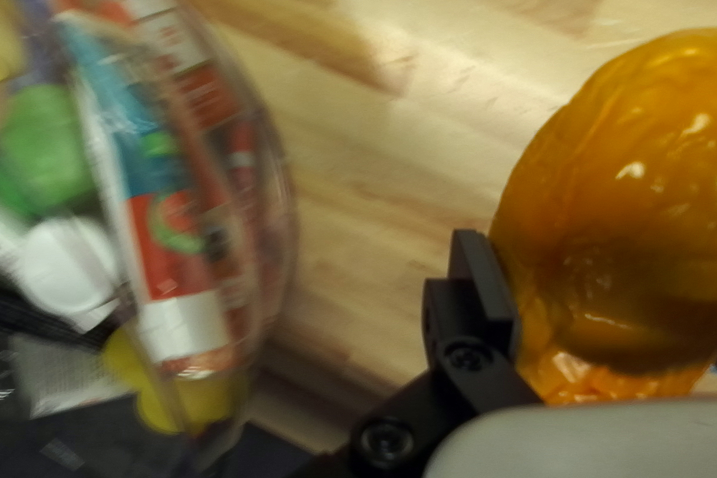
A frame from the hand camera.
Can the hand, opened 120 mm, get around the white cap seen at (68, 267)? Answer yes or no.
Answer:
Yes
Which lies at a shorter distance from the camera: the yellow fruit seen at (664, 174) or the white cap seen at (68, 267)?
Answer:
yellow fruit
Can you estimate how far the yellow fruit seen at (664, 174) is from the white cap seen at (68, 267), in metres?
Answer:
0.272
